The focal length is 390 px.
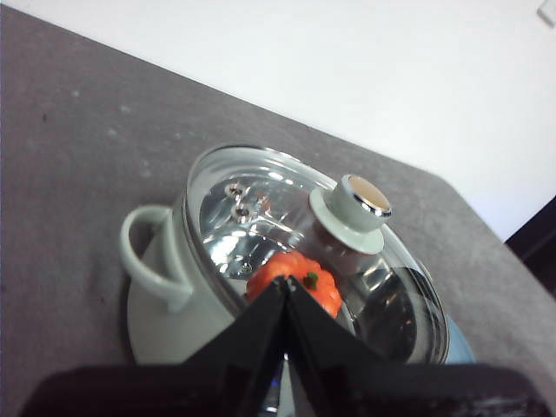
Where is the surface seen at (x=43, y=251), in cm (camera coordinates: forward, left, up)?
(34.5, 20.9, -3.7)

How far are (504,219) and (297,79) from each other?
3.917 ft

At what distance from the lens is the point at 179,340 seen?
0.825ft

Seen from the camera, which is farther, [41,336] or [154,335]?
[41,336]

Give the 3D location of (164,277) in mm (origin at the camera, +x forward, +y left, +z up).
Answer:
(242, 73, -42)

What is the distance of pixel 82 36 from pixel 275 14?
0.342 m

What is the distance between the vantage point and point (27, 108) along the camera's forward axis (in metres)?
0.468

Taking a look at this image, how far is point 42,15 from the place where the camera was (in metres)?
0.636

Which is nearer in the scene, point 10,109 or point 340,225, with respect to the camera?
point 340,225

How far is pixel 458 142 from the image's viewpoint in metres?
1.169

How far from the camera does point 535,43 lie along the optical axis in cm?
99.5

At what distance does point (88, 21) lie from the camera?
0.663 meters

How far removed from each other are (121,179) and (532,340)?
2.457 feet

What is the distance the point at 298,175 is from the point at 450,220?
70.3 cm

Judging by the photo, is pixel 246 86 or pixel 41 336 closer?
pixel 41 336

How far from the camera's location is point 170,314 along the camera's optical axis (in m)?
0.253

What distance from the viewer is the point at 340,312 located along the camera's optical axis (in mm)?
413
